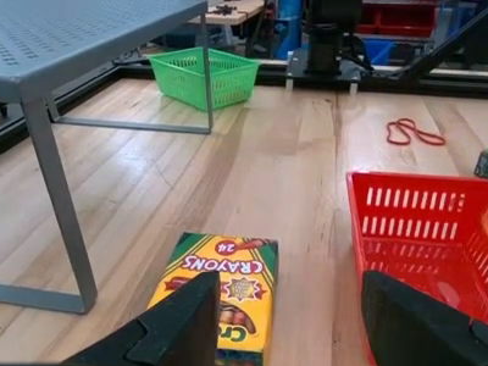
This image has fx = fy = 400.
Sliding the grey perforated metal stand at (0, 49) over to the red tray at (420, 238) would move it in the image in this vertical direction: down.
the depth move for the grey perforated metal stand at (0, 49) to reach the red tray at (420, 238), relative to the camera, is farther
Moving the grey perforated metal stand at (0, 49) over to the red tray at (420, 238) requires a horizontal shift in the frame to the right.
